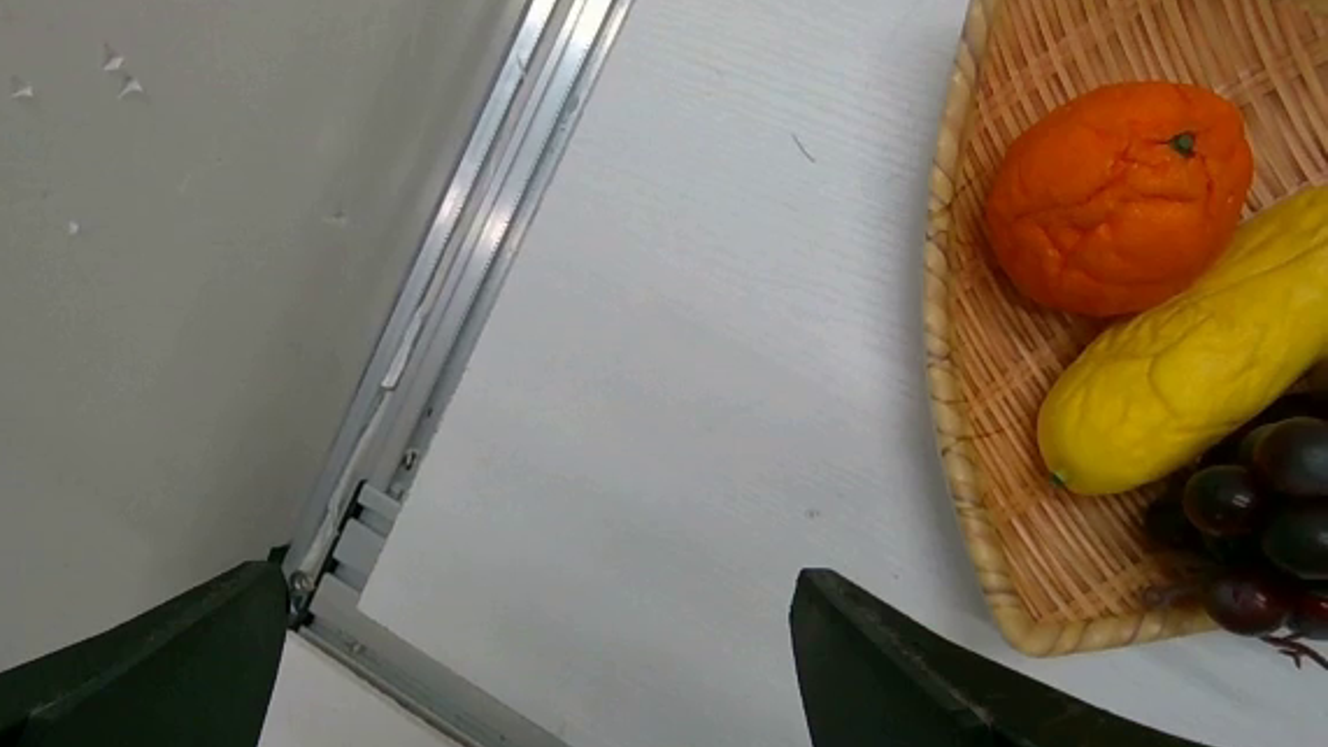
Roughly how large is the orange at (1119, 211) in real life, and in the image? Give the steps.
Actual span ≈ 6.2 cm
Endpoints: (1119, 84), (1119, 312)
Span in pixels = 312 - 84 = 228 px
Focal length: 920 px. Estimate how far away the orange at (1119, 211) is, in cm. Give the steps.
Distance = focal length * actual span / span in pixels = 920 * 6.2 / 228 = 25.0 cm
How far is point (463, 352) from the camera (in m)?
0.405
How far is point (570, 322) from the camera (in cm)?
37.5
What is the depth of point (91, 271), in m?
0.280
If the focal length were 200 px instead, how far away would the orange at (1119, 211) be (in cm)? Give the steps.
Distance = focal length * actual span / span in pixels = 200 * 6.2 / 228 = 5.4 cm
